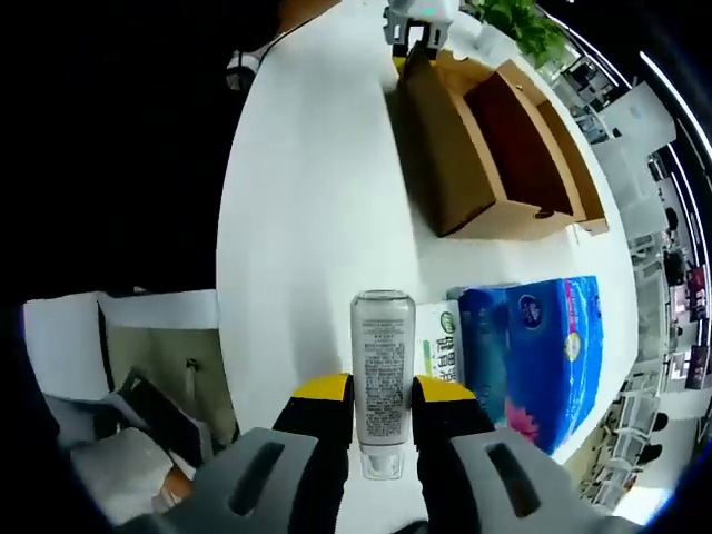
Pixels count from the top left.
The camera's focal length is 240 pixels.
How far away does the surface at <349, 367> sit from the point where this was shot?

19.1 cm

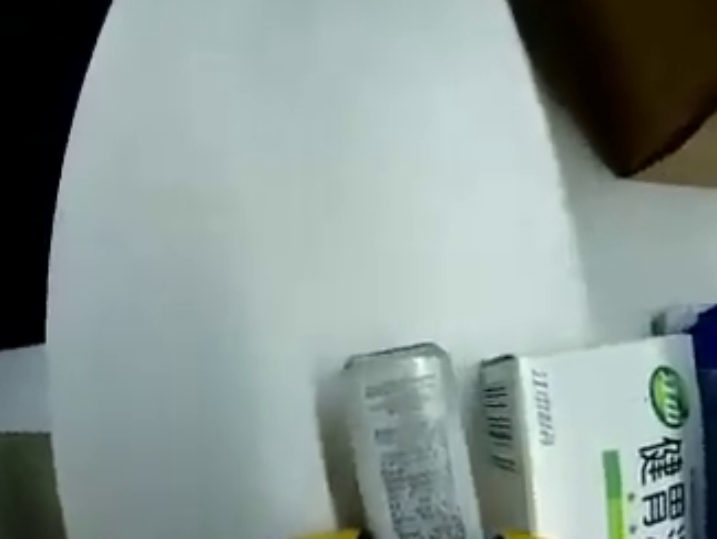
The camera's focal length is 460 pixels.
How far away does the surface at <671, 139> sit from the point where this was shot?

12.9 cm

